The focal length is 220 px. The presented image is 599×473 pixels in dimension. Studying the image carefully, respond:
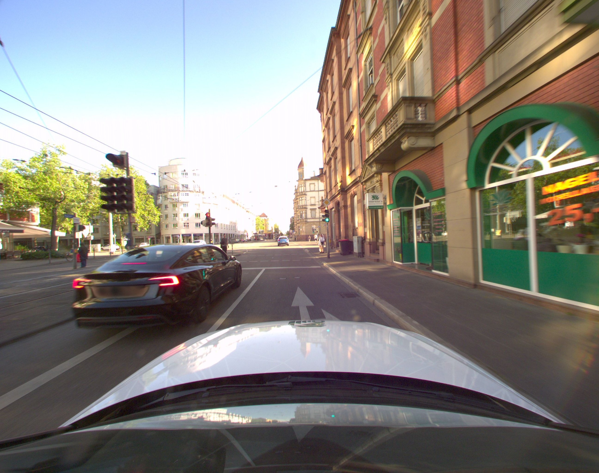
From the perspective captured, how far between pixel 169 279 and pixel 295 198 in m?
77.7

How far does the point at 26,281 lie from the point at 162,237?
69213 millimetres

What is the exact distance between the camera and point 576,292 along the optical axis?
3620 mm

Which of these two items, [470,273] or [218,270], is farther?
[470,273]

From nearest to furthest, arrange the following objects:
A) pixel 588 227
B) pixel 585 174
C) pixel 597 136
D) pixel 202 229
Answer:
pixel 597 136
pixel 585 174
pixel 588 227
pixel 202 229

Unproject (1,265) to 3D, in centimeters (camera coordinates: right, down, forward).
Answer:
(-2504, 244, 1858)

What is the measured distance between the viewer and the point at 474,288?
5.40 metres

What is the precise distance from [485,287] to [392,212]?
5.07 meters

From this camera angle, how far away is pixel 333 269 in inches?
390

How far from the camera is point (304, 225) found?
6548 cm

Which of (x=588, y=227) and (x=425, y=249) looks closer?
(x=588, y=227)

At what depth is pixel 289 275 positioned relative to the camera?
9055mm

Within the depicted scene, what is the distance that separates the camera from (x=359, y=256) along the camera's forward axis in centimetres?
1351

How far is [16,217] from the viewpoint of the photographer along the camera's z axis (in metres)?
21.6

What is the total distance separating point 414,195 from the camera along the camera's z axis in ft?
29.0

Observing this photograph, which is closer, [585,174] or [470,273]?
[585,174]

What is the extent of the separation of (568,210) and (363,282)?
175 inches

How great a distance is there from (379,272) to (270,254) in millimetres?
12095

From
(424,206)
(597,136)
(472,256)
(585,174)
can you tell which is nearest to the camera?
(597,136)

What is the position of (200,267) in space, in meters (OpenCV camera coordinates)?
(-1.98, 0.61, 4.28)

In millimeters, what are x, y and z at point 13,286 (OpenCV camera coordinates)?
(-10425, 1812, 8061)

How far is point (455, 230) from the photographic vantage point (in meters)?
5.92

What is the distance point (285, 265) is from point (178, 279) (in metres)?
8.45
